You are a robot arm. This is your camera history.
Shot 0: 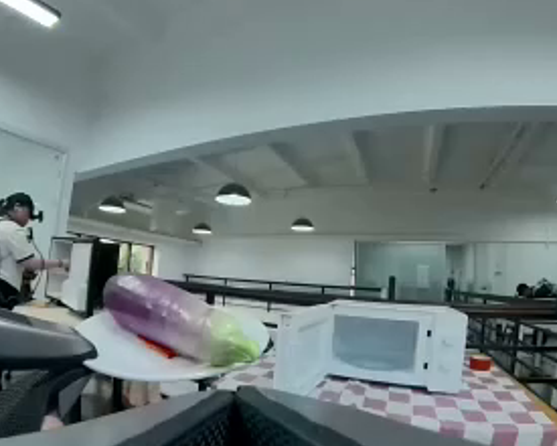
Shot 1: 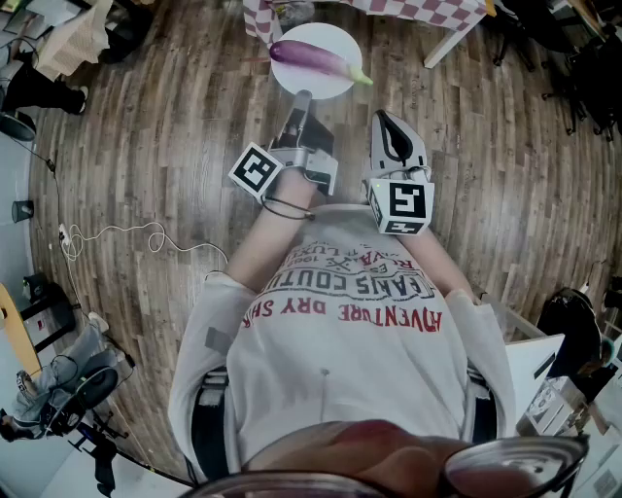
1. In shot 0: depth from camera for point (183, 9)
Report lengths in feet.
8.8 ft.
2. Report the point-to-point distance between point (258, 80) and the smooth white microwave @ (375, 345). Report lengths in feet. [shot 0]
7.0 ft.
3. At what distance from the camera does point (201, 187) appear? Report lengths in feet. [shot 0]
18.4 ft.
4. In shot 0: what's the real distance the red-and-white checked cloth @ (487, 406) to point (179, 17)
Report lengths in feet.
12.7 ft.
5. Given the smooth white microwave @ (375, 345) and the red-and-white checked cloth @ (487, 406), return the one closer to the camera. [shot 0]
The red-and-white checked cloth.
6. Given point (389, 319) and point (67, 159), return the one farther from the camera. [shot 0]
Point (67, 159).
